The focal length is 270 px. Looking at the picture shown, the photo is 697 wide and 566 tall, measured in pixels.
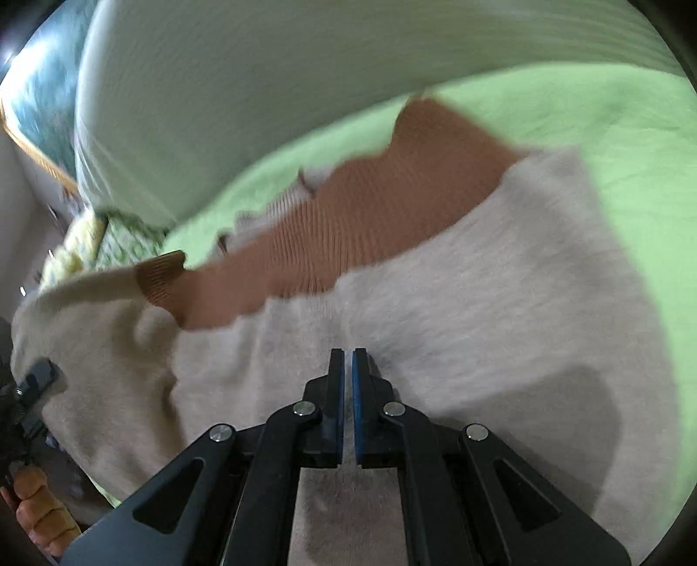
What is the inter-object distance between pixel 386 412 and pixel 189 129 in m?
0.346

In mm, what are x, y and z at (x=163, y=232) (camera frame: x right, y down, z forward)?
(-389, -119, 462)

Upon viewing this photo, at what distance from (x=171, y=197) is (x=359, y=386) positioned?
43.8 cm

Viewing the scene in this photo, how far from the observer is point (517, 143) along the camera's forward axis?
0.452ft

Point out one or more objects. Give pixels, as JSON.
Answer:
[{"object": "brown ribbed hem", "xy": [349, 227]}]

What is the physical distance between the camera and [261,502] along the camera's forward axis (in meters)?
0.043

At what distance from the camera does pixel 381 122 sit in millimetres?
206

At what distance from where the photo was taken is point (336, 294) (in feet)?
0.507

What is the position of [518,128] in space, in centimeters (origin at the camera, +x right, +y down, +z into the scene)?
(12.4, -11.8, 14.1)

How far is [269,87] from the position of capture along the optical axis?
19.7cm

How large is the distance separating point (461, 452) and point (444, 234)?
106 millimetres

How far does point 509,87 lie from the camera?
5.65 inches

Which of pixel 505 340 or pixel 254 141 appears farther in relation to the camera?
pixel 254 141

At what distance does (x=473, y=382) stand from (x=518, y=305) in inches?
1.48

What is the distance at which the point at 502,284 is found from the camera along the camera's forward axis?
0.105 m

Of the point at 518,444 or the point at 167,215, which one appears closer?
the point at 518,444

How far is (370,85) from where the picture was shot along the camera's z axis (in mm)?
190

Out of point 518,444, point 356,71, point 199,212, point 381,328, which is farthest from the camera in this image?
point 199,212
